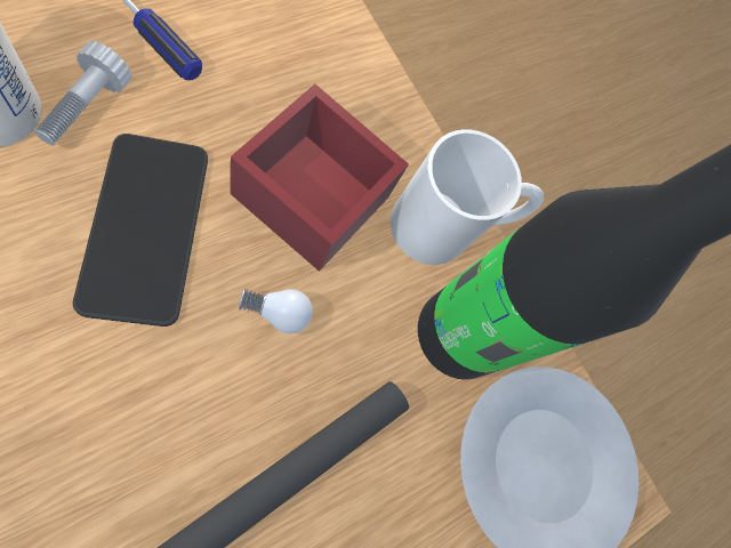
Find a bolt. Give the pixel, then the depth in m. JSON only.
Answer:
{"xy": [94, 79], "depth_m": 0.422}

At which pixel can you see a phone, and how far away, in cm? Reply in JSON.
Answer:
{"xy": [142, 232], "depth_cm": 41.3}

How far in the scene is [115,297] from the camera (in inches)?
15.54

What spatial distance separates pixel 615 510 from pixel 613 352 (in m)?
0.851

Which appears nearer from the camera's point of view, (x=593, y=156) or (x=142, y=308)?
(x=142, y=308)

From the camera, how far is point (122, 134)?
0.434 m

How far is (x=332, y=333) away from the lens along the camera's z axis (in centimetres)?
43.1

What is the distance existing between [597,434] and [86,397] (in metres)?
0.384

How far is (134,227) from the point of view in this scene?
0.413 meters

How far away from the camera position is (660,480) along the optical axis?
1.138 m

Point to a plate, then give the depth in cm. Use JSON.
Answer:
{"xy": [548, 464], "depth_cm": 43.5}

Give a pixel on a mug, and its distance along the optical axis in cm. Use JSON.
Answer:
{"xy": [466, 185], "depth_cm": 46.1}

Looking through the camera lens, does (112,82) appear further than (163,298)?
Yes

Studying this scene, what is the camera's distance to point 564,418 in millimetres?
450

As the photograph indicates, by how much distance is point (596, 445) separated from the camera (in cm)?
44.6

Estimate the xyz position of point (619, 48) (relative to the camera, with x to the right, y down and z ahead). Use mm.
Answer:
(682, -606, 1496)

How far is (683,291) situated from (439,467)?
1.119m

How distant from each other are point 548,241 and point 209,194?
0.278 meters

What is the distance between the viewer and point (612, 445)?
0.444 m

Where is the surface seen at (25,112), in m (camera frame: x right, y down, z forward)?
(-0.246, -0.117, 0.403)

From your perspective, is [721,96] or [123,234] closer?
[123,234]
